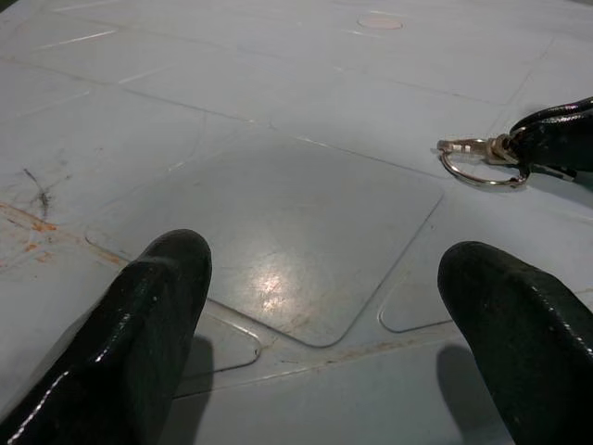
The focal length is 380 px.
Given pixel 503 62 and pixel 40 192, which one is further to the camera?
pixel 503 62

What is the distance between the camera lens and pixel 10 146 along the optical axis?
185 mm

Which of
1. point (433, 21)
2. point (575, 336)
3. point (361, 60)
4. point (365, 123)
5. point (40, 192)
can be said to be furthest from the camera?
point (433, 21)

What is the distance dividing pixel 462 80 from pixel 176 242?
27.7 centimetres

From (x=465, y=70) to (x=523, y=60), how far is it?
0.078m

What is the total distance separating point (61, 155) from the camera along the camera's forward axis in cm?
18.2

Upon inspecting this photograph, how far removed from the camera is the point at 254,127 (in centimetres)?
21.5

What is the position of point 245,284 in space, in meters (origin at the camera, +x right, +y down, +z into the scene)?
(-0.019, 0.021, 0.128)

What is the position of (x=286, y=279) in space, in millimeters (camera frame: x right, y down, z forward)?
(-5, 20, 130)

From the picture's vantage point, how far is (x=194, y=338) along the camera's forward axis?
4.38 inches

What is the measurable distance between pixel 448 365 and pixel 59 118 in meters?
0.230

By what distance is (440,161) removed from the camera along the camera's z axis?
194 millimetres

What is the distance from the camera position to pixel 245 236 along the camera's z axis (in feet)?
0.477

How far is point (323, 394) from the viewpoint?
0.101 m

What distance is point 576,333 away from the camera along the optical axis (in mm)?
60

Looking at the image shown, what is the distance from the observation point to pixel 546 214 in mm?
165

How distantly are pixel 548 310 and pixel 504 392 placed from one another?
0.075 feet

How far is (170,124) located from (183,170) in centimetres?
4.9

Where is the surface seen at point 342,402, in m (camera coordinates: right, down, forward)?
(0.011, 0.048, 0.100)

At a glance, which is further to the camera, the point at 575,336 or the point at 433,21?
the point at 433,21

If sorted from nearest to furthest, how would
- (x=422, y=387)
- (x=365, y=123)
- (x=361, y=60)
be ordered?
(x=422, y=387), (x=365, y=123), (x=361, y=60)

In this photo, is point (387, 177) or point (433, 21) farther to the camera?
point (433, 21)

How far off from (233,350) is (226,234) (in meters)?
0.050
